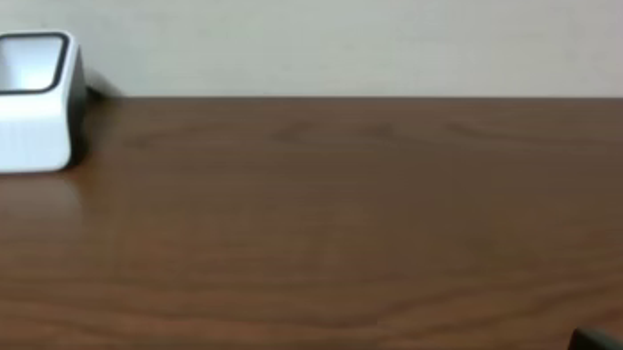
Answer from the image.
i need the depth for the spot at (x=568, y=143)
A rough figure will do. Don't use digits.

Fifty-six centimetres

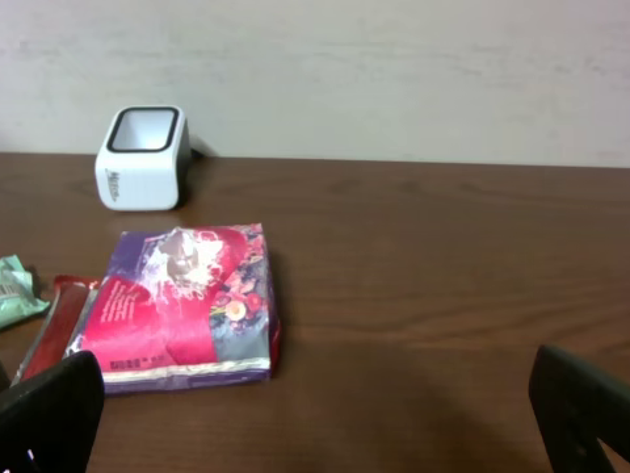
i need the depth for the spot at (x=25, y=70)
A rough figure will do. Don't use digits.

Fifty-five centimetres

